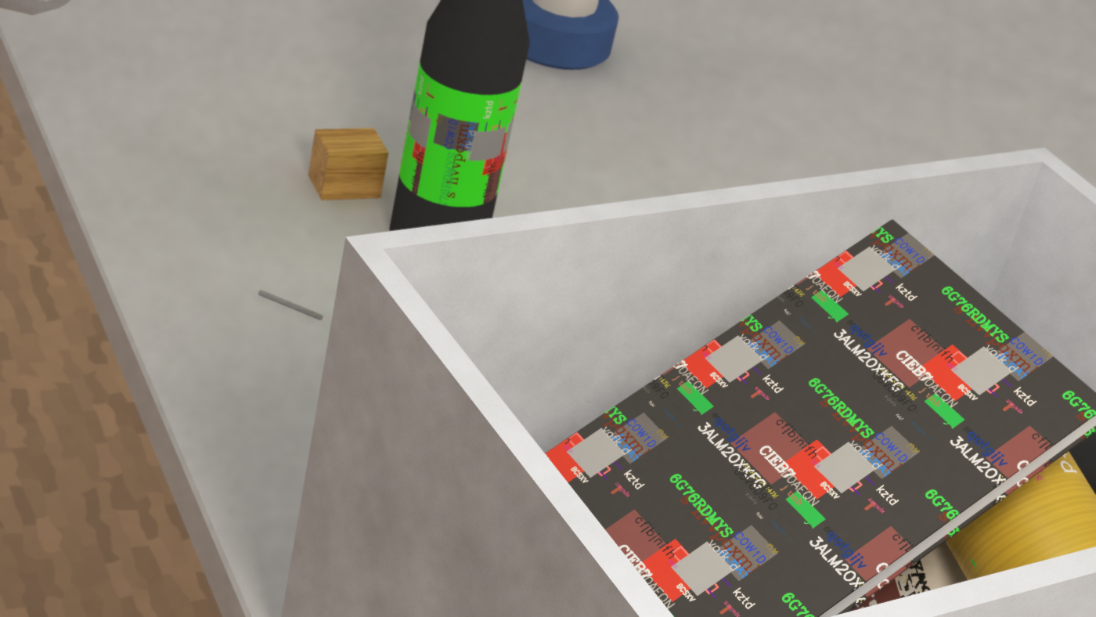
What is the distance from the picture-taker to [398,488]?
81.8cm

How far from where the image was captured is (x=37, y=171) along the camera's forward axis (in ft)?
7.808

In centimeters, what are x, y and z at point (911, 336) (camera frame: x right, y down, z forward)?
(14.4, 1.1, 82.1)

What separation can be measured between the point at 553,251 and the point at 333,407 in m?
0.113

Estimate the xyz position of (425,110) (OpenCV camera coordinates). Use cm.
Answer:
(-7.0, -11.3, 119.1)

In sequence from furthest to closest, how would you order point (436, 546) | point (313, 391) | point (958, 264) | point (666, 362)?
point (313, 391) → point (958, 264) → point (666, 362) → point (436, 546)

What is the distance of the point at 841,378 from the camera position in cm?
81.4

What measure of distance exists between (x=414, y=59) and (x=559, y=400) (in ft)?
1.853

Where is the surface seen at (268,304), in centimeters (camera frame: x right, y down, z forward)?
(-15.7, -0.2, 116.6)

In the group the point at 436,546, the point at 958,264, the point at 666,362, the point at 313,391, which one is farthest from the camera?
the point at 313,391

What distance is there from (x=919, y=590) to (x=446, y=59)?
1.506 ft

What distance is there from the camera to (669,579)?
0.771 m

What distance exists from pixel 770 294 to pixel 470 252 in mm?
175

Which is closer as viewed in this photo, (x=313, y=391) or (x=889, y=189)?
(x=889, y=189)

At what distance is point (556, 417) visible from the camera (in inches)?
36.94

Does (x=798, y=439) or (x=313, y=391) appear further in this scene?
(x=313, y=391)

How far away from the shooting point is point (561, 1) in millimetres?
1463

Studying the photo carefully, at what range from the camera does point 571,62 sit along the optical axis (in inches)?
57.91

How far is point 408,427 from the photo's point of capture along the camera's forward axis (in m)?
0.803

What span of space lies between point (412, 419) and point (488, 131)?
41.9 centimetres

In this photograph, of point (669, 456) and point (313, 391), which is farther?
point (313, 391)

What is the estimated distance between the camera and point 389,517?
2.719ft

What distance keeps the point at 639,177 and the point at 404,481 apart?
1.936ft
